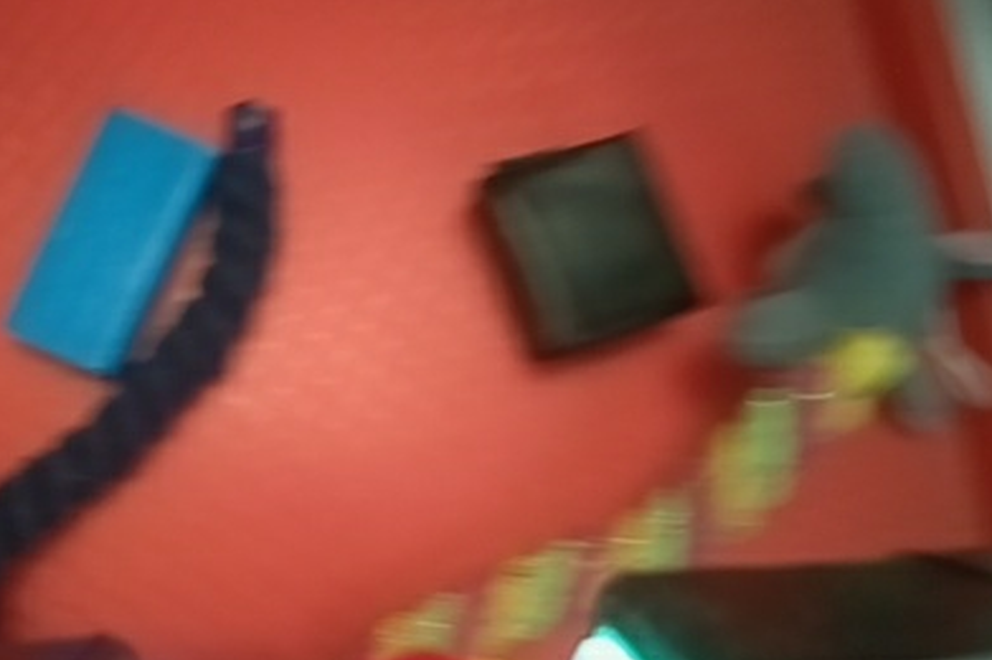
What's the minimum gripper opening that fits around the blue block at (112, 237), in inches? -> I'd say 1.3in.
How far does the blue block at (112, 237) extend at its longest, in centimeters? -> Best guess, 6.8cm.
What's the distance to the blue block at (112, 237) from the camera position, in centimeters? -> Roughly 21.6cm from the viewpoint.
